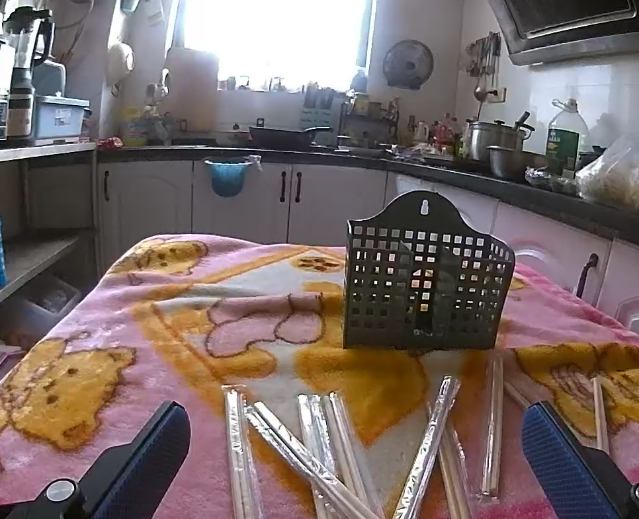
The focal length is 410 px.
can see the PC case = No
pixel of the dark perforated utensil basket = x=423, y=284
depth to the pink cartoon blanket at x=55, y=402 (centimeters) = 27.6
